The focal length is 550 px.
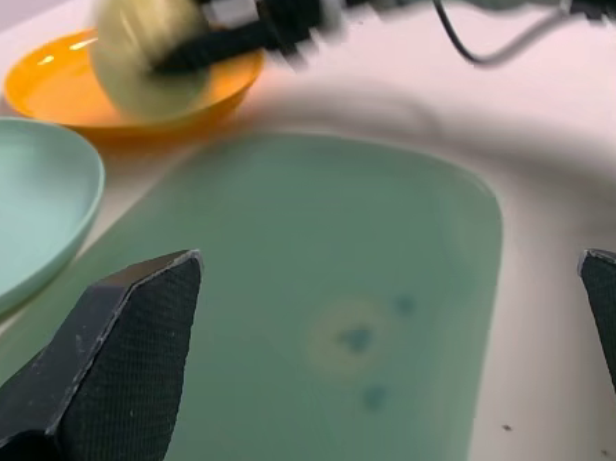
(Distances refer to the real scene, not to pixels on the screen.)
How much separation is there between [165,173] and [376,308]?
6.74 inches

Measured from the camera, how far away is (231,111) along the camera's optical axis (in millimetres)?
412

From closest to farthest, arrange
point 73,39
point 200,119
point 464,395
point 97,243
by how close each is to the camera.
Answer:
point 464,395 < point 97,243 < point 200,119 < point 73,39

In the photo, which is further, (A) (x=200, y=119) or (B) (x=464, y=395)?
(A) (x=200, y=119)

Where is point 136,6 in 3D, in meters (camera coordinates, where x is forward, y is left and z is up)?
(0.303, 0.094, 0.124)

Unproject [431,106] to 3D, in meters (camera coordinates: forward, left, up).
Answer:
(0.408, -0.093, 0.094)

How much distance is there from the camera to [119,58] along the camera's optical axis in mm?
308

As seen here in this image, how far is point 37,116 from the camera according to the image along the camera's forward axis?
16.03 inches

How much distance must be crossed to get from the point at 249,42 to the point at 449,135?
0.508 feet

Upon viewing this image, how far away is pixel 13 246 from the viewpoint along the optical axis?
0.303 meters

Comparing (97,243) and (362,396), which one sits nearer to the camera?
(362,396)

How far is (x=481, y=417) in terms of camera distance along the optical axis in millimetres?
215

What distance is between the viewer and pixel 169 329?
8.7 cm

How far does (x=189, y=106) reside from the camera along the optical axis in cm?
34.1

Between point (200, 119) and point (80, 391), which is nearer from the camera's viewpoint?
point (80, 391)

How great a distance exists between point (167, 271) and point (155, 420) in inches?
0.88

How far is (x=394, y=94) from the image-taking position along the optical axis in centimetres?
42.6

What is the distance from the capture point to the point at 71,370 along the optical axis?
64 mm

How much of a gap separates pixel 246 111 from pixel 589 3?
0.783 feet

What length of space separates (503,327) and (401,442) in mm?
76

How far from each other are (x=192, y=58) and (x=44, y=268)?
0.134 meters

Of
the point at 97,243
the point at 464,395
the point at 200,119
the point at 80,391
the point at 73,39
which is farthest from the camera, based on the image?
the point at 73,39

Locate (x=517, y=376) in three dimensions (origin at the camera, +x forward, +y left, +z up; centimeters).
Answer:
(22.8, -8.9, -6.2)
